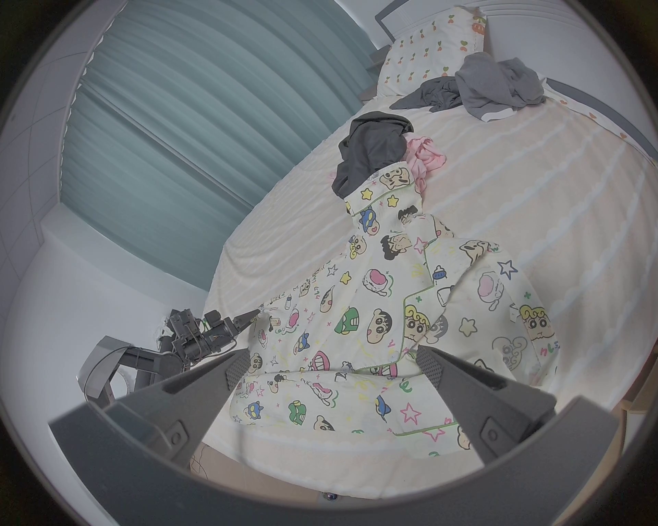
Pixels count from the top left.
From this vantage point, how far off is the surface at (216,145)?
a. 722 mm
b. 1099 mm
b
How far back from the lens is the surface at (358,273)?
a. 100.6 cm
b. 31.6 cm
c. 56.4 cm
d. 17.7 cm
b
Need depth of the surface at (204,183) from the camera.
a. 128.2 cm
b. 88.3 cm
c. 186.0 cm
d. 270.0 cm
a
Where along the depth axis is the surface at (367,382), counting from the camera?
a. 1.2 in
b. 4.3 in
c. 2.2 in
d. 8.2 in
d
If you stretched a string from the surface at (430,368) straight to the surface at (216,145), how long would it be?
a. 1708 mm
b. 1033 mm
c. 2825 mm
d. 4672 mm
a
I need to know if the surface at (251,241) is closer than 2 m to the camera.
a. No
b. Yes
b
